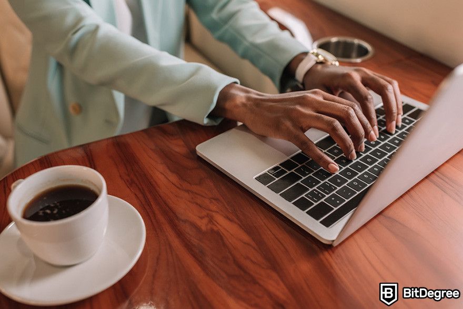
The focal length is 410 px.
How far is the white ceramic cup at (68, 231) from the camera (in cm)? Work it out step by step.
Endpoints: (7, 210), (109, 210)
True size ~ 11.5 cm
Apparent size = 109 - 7 = 102 px
Depth = focal length * true size / apparent size = 410 * 11.5 / 102 = 46.2 cm
